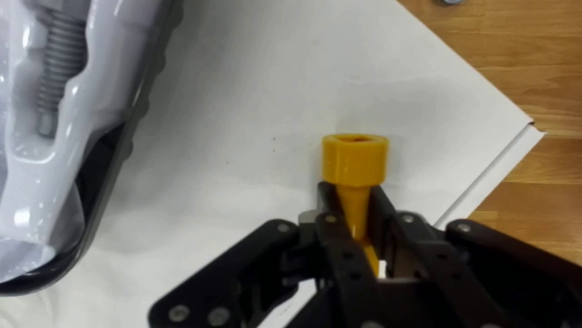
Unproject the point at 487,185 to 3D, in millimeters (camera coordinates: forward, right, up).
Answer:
(176, 103, -10)

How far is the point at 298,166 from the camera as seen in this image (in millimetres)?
171

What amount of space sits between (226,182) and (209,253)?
43 mm

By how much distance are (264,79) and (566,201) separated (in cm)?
28.8

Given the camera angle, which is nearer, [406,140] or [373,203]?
[373,203]

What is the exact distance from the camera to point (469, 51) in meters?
0.26

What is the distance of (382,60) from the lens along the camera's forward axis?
0.15 m

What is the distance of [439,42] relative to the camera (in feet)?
0.50

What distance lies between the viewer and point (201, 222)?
180 mm

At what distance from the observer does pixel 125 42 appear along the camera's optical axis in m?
0.10

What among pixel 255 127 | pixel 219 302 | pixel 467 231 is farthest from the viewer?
pixel 255 127

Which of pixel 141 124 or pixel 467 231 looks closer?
pixel 467 231

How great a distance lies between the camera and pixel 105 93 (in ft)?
0.34

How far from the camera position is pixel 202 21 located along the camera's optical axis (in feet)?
0.50

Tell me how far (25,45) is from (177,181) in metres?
0.09

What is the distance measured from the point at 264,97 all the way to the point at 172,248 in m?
0.10

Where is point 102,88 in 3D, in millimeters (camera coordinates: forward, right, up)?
(104, -58, 24)

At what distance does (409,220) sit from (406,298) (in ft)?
0.14

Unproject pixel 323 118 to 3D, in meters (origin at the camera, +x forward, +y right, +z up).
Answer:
(0.164, 0.016, 0.023)

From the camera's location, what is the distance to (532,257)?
0.338 ft

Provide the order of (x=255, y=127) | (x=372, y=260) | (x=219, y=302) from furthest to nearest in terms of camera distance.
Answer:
(x=255, y=127) → (x=372, y=260) → (x=219, y=302)

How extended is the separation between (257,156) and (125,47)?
8.0 centimetres
